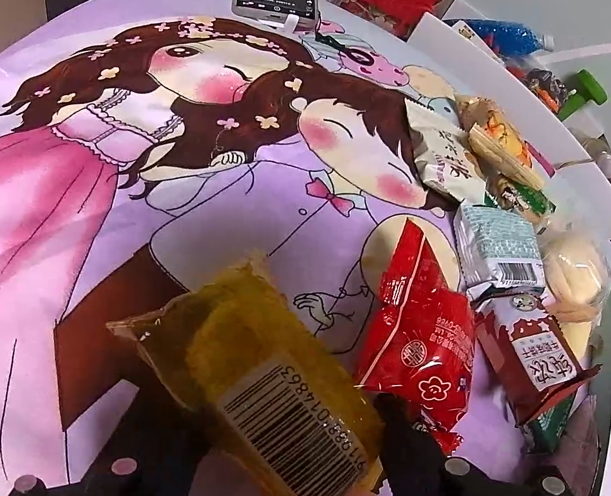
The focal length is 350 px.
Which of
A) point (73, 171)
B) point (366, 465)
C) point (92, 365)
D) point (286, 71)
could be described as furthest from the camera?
point (286, 71)

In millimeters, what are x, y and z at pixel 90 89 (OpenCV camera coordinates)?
(-127, -104, 168)

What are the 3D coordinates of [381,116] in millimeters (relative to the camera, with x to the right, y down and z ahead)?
(54, -94, 230)

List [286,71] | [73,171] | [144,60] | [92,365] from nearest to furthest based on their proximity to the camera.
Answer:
1. [92,365]
2. [73,171]
3. [144,60]
4. [286,71]

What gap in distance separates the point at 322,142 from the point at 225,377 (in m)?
0.146

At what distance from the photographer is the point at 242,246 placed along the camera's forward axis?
0.154 metres

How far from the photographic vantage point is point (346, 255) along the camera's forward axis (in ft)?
0.551

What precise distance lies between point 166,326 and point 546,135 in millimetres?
468

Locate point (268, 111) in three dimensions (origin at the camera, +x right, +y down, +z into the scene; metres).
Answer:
(-0.021, -0.081, 0.195)

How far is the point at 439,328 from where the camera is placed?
0.115 metres

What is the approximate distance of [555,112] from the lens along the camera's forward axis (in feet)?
1.571

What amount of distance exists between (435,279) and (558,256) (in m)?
0.178

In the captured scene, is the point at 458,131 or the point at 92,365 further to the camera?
the point at 458,131

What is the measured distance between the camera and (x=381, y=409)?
0.320 ft

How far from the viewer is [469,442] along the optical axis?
0.480 ft

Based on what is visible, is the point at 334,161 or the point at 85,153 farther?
the point at 334,161

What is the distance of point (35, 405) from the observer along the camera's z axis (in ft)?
0.311

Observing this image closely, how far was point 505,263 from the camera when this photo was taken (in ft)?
0.585

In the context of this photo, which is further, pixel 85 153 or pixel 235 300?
pixel 85 153

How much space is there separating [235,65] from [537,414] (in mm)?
255

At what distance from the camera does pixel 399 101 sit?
25.2 centimetres

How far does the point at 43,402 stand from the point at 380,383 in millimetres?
129

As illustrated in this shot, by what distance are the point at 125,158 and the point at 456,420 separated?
199 millimetres
